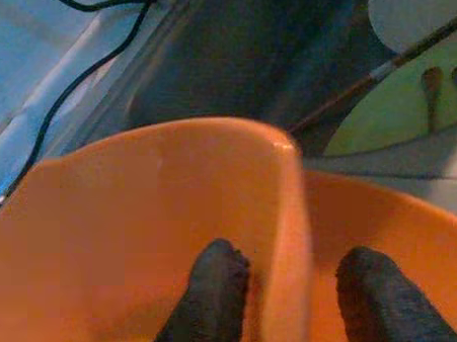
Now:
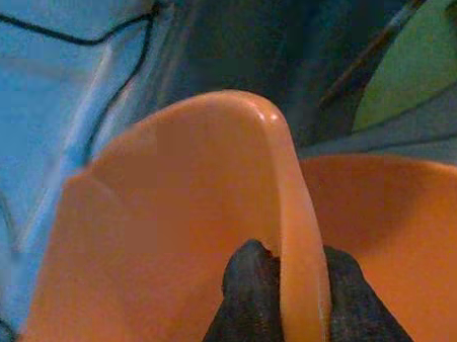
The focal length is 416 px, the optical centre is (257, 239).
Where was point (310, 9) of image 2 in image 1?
[302, 40]
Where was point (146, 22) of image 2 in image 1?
[142, 6]
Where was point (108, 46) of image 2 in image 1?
[98, 16]
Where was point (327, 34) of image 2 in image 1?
[313, 67]
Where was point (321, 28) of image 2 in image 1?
[308, 60]
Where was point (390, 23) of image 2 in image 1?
[372, 73]
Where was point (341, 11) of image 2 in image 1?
[330, 50]
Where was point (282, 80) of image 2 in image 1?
[262, 98]
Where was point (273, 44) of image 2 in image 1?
[261, 61]
